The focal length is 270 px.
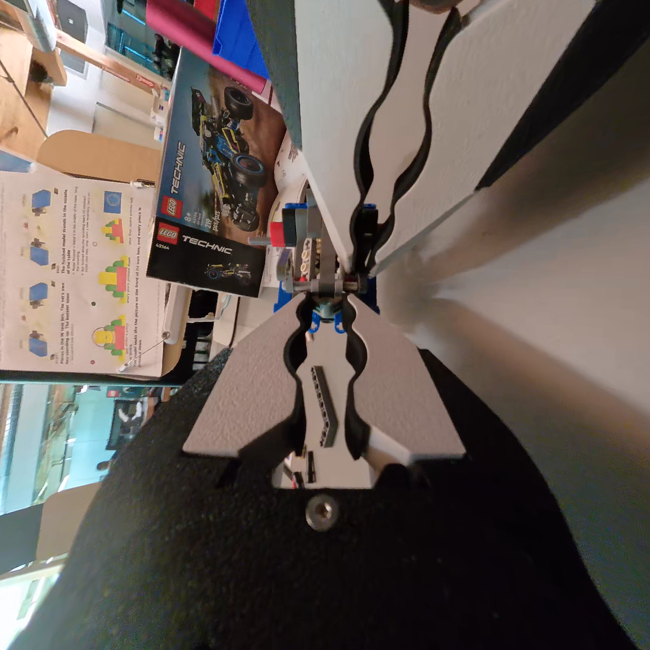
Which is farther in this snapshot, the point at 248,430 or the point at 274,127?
the point at 274,127

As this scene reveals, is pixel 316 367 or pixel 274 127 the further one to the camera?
pixel 274 127

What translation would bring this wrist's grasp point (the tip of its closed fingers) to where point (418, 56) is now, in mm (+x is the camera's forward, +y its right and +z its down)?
(37, 65, -172)

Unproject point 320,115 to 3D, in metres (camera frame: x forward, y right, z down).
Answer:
(0.082, -0.001, -0.063)

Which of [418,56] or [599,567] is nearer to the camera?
[599,567]

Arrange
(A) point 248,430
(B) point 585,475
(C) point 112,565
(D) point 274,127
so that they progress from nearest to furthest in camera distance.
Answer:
(C) point 112,565 < (A) point 248,430 < (B) point 585,475 < (D) point 274,127

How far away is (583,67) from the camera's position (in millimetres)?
62

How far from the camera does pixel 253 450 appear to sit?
0.065m

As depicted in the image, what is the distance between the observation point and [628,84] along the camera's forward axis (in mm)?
97

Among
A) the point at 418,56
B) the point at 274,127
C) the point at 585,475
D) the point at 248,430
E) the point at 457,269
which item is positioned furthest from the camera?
the point at 274,127

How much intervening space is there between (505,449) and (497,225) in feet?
0.351

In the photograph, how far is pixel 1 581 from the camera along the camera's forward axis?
3361mm

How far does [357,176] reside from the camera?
0.305 feet

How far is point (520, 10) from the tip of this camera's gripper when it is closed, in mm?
116

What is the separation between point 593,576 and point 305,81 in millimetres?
176

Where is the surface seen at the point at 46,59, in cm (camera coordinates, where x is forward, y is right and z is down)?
(472.3, -481.7, -460.6)

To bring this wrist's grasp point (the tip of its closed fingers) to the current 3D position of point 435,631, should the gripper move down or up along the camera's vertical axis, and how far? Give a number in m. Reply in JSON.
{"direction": "down", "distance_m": 0.057}

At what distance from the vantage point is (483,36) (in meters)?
0.062

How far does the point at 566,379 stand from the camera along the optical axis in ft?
0.329

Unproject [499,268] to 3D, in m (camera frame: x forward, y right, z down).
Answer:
(0.125, 0.080, -0.026)

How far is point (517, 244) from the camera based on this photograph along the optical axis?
0.121 meters

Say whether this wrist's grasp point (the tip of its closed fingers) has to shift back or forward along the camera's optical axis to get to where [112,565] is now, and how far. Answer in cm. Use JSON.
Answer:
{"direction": "back", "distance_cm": 10.6}

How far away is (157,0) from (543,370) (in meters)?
0.725

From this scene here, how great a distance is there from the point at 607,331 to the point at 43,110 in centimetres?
818.0

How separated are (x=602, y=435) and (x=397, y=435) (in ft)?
0.258

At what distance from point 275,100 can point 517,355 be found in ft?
1.836

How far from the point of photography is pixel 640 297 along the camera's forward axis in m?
0.088
